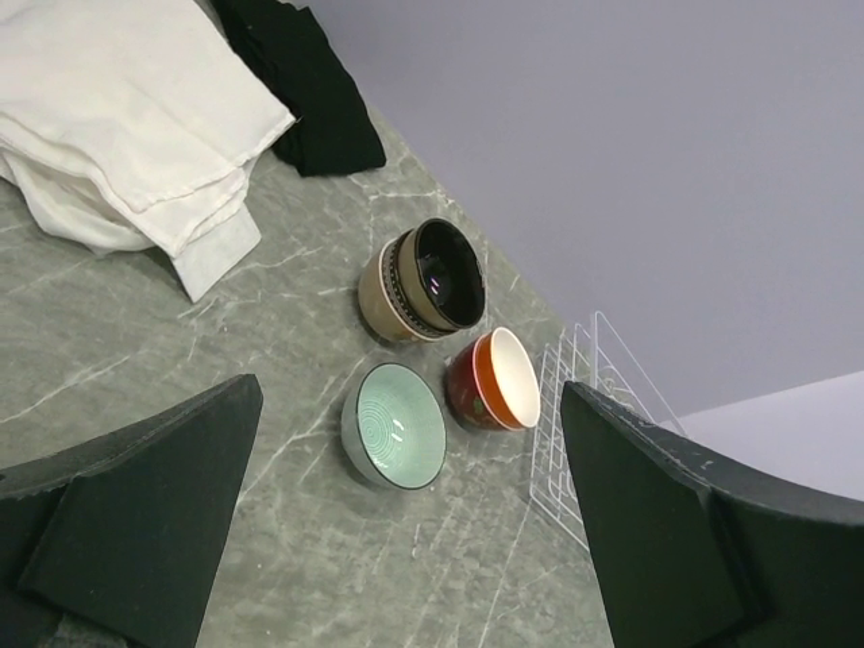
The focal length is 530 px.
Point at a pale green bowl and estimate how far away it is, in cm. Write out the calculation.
Location: (394, 432)
Edge pixels: (393, 363), (393, 486)
Apparent size = 486 − 363 = 123 px
Actual size ≈ 10.8 cm
Depth = focal length × actual size ÷ apparent size = 530 × 10.8 ÷ 123 = 46.5 cm
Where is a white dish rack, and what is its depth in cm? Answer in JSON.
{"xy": [601, 344], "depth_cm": 99.4}
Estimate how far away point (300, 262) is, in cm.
51.9
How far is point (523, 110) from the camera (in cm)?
70.1
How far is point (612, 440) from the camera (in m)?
0.108
